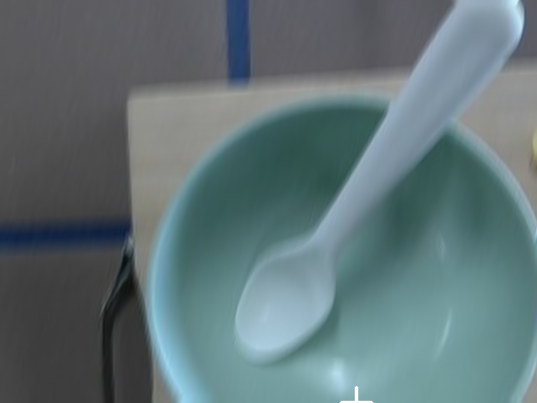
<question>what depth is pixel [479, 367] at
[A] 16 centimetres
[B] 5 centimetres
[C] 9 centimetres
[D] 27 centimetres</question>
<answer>D</answer>
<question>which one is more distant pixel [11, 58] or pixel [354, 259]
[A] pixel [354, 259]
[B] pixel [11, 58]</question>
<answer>B</answer>
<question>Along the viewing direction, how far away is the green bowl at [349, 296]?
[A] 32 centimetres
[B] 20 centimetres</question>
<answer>A</answer>
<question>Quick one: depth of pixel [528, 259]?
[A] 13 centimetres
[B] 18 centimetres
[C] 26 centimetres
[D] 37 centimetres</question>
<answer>C</answer>
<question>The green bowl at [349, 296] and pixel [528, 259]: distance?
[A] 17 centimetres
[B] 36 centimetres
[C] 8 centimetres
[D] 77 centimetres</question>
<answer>C</answer>
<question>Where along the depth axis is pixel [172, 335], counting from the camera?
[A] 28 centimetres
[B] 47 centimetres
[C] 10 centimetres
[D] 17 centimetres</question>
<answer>A</answer>
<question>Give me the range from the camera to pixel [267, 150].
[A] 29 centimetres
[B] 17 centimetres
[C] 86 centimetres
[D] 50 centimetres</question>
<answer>A</answer>
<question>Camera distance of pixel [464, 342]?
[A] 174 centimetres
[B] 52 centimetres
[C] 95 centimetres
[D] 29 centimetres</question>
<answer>D</answer>
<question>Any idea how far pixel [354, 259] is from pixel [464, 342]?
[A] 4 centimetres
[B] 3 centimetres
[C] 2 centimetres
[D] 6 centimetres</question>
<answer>D</answer>
